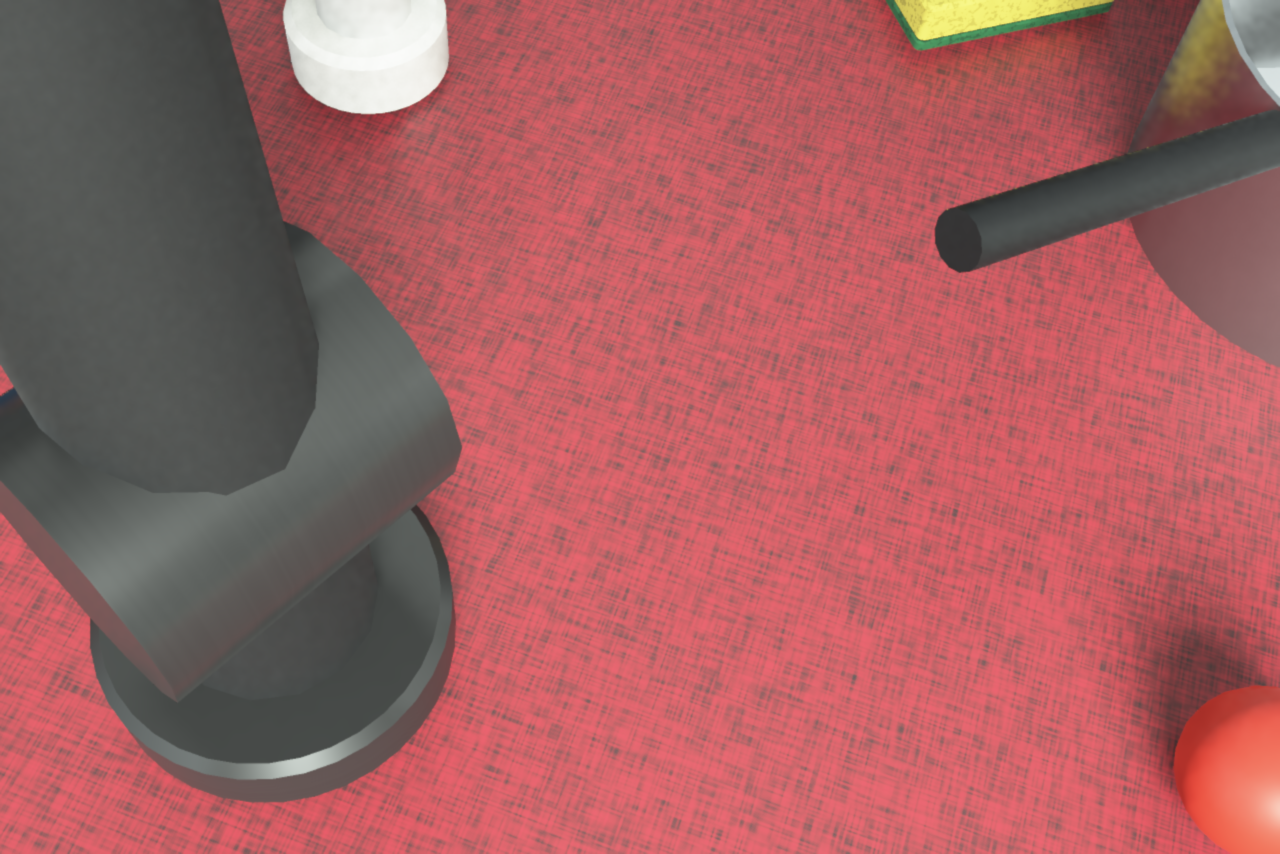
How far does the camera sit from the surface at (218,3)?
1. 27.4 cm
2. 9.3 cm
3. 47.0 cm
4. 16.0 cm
1
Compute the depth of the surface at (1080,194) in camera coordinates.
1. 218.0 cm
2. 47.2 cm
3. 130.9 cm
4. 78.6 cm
2
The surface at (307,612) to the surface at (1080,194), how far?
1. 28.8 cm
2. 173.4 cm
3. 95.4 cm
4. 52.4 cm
1
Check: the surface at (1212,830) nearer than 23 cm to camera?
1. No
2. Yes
1
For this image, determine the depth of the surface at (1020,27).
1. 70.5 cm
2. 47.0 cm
1
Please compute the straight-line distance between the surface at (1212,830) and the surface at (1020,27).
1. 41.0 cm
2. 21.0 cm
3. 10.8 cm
1
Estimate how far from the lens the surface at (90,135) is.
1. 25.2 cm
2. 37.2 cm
1
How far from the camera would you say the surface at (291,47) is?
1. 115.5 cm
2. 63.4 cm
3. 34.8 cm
2
